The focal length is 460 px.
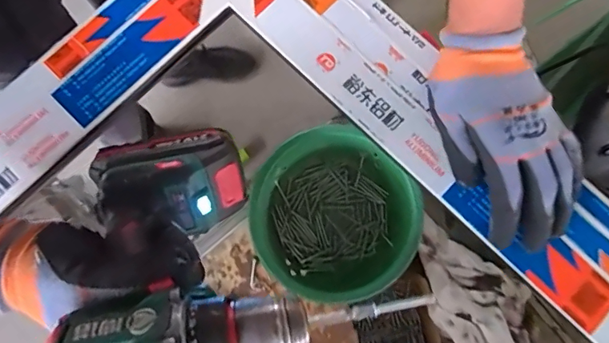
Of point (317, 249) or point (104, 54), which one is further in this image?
point (317, 249)

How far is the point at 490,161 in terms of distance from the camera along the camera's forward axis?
34.0 cm

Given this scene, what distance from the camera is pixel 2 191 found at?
37.0 cm

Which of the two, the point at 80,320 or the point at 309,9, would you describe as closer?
the point at 80,320

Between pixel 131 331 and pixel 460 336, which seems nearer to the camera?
pixel 131 331

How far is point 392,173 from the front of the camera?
62.2 cm

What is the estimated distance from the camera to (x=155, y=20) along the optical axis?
0.400m

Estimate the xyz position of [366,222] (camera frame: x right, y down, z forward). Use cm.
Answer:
(8.9, 7.3, 65.9)

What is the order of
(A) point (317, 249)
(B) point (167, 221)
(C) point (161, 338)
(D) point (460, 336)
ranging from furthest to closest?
(A) point (317, 249) → (D) point (460, 336) → (B) point (167, 221) → (C) point (161, 338)

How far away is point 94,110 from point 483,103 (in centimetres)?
31.2

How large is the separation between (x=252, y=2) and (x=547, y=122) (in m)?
0.261

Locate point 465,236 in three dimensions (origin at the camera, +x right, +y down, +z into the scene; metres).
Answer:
(0.232, 0.093, 0.662)

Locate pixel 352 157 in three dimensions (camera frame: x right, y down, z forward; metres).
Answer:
(0.070, -0.020, 0.663)

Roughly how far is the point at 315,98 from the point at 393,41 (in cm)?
86.2

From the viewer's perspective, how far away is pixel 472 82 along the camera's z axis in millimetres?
350

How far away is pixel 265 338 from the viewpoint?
0.243 metres

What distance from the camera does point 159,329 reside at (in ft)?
0.779

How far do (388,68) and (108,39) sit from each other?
0.243 meters

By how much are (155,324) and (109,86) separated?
0.229 m

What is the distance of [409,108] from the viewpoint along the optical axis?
38.9 centimetres

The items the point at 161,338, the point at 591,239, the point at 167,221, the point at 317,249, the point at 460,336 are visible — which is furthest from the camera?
the point at 317,249

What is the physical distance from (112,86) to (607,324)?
1.465 ft

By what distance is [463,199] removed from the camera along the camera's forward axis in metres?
0.374
